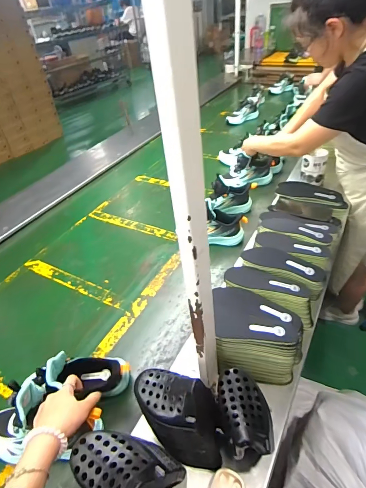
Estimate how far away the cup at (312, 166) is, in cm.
115.5
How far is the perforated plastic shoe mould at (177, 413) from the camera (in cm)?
49.7
